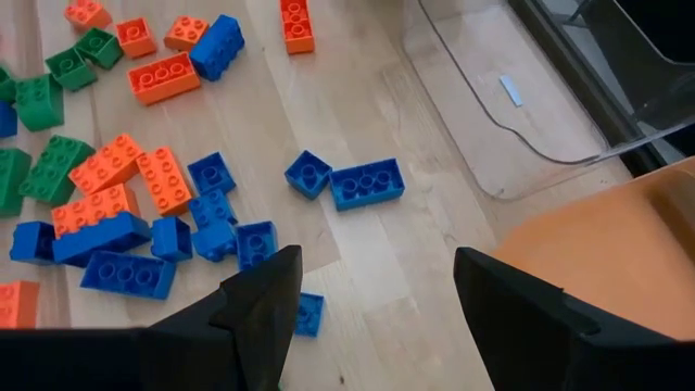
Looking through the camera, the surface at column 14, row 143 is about 14 in away.
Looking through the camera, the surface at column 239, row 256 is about 12 in away.
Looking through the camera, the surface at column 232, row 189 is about 13 in away.
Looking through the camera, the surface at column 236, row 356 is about 2 in away.
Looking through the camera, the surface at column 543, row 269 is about 12 in away.
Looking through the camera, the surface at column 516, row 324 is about 3 in away.
